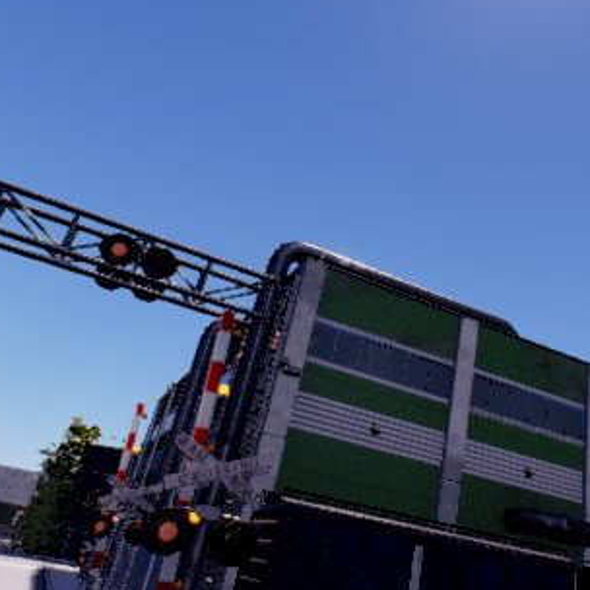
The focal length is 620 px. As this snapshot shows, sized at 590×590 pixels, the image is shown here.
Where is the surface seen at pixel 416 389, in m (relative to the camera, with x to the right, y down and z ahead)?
(5.53, 4.29, 27.07)

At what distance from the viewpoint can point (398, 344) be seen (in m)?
27.5

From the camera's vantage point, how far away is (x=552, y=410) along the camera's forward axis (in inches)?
1153

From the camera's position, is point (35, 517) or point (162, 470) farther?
point (35, 517)

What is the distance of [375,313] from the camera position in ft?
90.4

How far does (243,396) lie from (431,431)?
15226 mm

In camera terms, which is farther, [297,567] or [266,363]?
[297,567]

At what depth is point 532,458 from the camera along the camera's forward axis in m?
28.0

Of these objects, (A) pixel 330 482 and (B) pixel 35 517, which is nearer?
(A) pixel 330 482

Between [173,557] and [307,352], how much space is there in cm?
1506

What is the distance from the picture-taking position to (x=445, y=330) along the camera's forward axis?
2846 centimetres

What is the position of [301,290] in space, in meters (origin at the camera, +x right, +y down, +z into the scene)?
(0.53, -0.09, 26.50)

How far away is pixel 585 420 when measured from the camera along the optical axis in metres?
29.6

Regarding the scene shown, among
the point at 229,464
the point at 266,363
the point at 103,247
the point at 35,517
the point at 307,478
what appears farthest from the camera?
the point at 35,517

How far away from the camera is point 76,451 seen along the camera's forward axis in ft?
254

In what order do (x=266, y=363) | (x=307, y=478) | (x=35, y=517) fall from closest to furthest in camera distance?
1. (x=266, y=363)
2. (x=307, y=478)
3. (x=35, y=517)

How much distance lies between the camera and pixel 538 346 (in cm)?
2993

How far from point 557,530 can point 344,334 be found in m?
12.4

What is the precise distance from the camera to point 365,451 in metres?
25.5

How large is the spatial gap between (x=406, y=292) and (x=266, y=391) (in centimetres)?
1674

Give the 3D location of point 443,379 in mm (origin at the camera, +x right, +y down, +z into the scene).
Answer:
(6949, 4011, 27815)

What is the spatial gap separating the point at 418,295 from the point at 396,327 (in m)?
2.60

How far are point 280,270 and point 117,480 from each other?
10.0 metres
